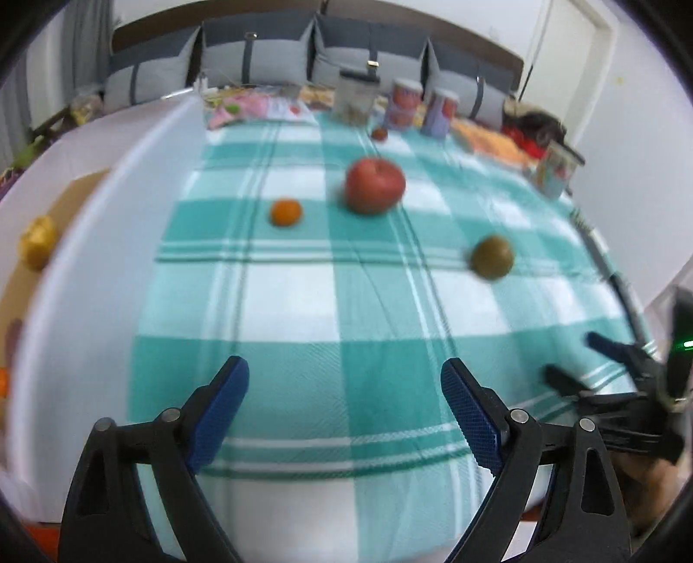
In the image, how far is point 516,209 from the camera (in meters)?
0.387

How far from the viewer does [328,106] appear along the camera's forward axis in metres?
0.790

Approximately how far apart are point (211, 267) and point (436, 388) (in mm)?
214

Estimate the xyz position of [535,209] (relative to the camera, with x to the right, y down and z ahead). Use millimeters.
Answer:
(381, -152, 412)

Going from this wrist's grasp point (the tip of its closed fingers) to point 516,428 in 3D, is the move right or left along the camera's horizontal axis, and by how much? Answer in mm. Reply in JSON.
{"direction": "right", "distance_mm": 53}

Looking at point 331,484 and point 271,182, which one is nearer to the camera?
point 331,484

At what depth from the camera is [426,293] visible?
236 mm

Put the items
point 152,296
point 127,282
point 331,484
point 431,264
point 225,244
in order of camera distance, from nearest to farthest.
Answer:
point 331,484
point 127,282
point 152,296
point 225,244
point 431,264

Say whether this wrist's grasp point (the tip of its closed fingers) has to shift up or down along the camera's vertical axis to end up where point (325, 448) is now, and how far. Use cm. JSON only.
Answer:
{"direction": "down", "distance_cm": 6.8}

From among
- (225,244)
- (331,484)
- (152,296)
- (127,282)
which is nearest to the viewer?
(331,484)

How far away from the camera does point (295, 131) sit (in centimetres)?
42.7

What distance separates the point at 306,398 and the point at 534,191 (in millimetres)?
637

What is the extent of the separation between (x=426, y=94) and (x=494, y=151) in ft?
3.008

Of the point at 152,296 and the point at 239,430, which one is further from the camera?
the point at 152,296

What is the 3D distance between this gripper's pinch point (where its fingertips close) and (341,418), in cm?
6.0

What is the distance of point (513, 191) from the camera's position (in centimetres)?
43.6

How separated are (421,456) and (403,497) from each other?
3.2 centimetres

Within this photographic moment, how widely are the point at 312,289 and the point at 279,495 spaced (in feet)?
0.523

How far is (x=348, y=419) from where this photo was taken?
16.1cm

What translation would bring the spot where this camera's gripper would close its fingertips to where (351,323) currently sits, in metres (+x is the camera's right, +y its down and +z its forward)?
(0.006, -0.006, 0.076)

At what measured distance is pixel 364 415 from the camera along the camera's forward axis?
0.538 ft

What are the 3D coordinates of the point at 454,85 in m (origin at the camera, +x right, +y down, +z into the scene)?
(0.587, -1.056, 1.021)

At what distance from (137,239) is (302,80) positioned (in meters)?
1.252

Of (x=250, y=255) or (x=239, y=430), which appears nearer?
(x=239, y=430)

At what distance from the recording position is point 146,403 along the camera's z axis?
0.454 ft

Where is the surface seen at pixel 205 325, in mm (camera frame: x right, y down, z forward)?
(-106, 30, 185)

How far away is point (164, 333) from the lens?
17.4 centimetres
